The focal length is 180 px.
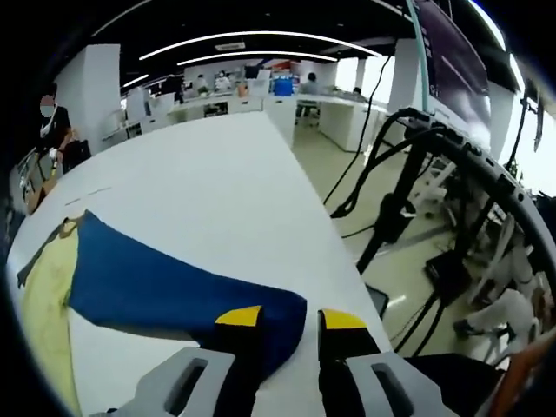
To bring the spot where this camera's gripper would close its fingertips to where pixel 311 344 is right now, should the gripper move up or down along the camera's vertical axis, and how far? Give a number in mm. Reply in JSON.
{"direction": "down", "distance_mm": 43}

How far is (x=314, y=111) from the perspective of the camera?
12.143 ft

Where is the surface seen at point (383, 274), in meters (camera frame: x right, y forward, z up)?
(0.634, 1.060, -0.334)

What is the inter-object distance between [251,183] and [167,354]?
0.28 meters

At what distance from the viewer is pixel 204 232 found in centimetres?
22.2

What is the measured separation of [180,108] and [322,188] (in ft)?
6.79

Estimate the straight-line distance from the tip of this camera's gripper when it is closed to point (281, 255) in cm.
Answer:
7.8

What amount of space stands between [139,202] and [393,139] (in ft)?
11.88

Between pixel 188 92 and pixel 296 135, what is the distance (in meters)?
3.63

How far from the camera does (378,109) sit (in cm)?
241.1

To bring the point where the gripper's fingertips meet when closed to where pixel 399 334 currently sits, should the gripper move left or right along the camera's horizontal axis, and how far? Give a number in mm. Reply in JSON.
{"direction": "right", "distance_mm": 636}

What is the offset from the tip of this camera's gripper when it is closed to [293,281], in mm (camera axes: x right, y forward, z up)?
(-5, 51, -3)

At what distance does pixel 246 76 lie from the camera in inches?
146.76

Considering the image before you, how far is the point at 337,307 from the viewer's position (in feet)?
0.52

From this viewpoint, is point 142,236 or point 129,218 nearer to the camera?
point 142,236

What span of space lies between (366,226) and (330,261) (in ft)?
4.53

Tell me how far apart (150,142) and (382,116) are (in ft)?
10.71

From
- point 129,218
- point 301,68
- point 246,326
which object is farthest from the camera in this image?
point 301,68

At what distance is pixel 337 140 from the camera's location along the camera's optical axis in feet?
8.57

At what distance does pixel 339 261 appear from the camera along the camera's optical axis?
0.651 ft

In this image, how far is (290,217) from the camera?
0.25m

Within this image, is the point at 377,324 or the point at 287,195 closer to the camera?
the point at 377,324

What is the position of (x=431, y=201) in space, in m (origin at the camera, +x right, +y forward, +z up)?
(1.732, 1.702, 0.266)

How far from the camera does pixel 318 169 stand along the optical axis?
2024 mm

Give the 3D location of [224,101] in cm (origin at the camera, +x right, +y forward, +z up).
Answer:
(-73.0, 171.9, 143.0)

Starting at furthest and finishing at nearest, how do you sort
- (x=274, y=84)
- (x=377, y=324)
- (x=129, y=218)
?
(x=274, y=84) → (x=129, y=218) → (x=377, y=324)

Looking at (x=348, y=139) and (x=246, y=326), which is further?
(x=348, y=139)
